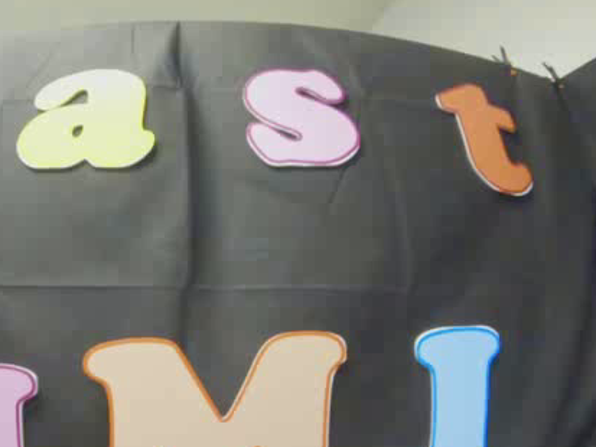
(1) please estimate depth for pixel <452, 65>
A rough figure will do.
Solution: 0.98 m or so.
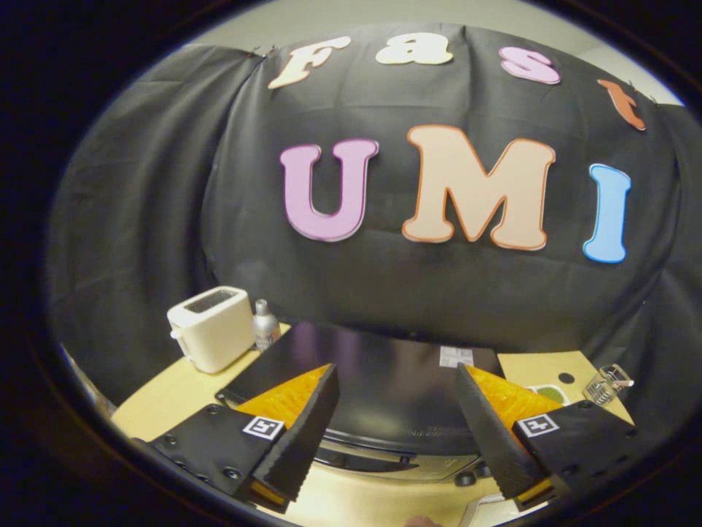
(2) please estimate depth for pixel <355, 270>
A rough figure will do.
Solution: 0.66 m or so.
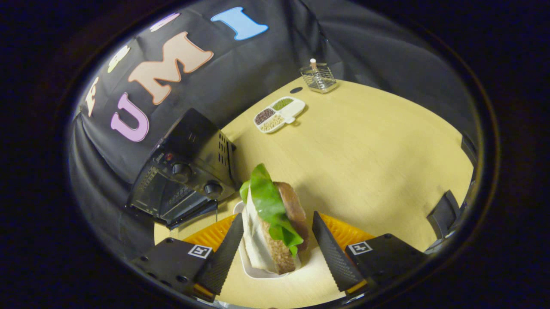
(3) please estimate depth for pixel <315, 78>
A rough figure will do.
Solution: 0.35 m or so.
